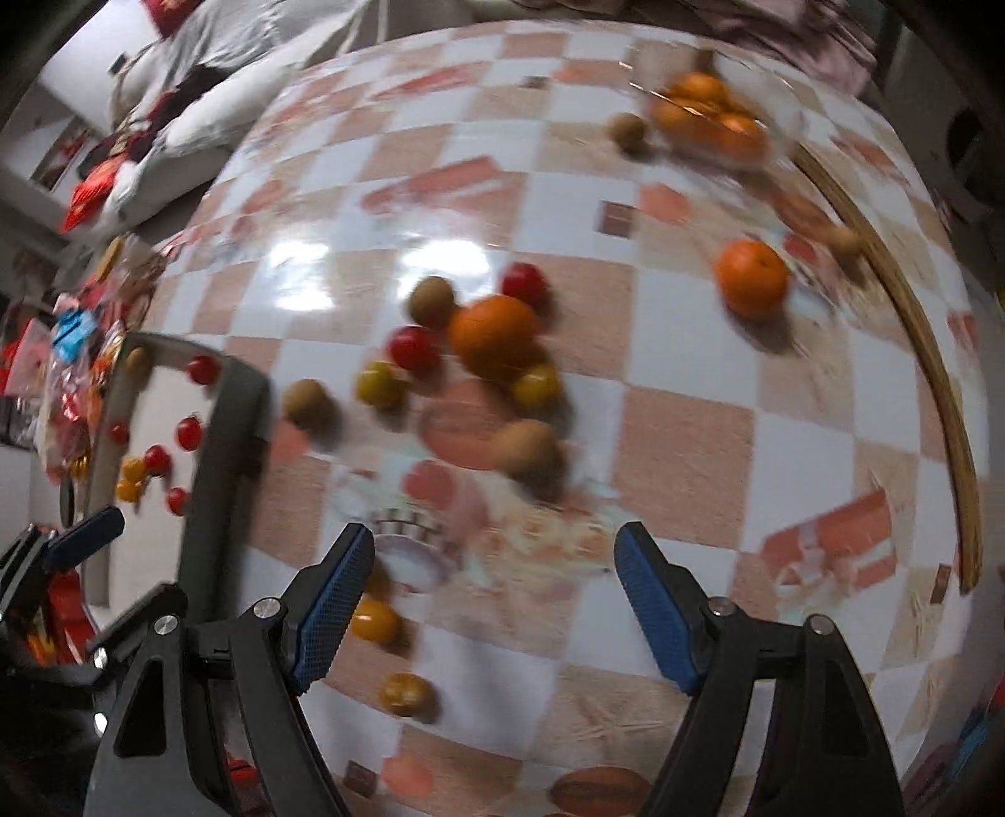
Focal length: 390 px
**What distance is there between the large orange near (752, 273) and the small yellow tomato near (539, 387)?**
approx 110mm

**Looking at the picture, what's the actual width of the small yellow tomato near (539, 387)?**
Close to 20mm.

**Find the depth of the large orange near (752, 273).**
It's about 131mm away.

